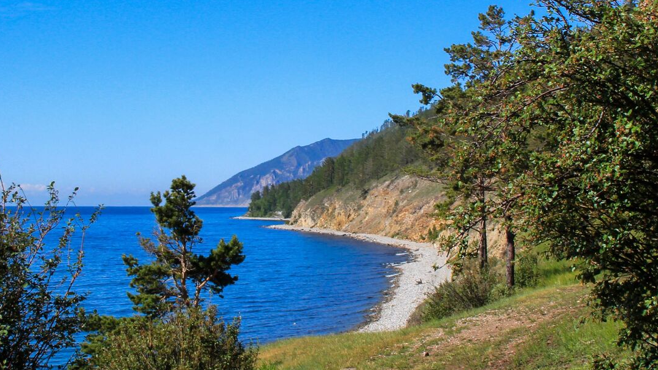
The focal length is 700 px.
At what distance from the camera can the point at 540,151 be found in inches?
221

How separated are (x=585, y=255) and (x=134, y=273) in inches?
993

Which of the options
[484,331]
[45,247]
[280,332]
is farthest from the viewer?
[280,332]

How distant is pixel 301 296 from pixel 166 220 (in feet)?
80.9

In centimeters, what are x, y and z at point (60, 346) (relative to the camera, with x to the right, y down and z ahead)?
(-314, 189, 827)

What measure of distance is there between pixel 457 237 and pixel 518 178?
25.8 inches

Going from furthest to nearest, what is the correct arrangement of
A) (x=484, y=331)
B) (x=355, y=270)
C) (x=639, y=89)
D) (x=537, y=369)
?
(x=355, y=270)
(x=484, y=331)
(x=537, y=369)
(x=639, y=89)

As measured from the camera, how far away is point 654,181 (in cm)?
497

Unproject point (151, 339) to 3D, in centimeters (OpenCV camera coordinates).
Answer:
(-353, 306, 1405)

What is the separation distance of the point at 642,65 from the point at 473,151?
59.7 inches

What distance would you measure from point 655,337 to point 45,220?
269 inches

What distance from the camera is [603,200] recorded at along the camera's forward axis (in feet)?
16.1

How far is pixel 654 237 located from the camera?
5208 millimetres

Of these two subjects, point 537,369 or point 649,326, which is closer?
point 649,326

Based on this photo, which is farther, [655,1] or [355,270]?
[355,270]

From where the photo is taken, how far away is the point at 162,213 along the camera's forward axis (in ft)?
91.7

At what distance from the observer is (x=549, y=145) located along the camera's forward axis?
581 centimetres

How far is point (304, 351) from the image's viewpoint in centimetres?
2264

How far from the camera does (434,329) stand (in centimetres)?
2003

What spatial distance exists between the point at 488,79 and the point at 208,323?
1051 cm

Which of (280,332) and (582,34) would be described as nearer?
(582,34)

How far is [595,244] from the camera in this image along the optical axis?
214 inches

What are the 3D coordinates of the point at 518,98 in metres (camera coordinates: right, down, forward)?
(1.51, -0.69, 5.52)
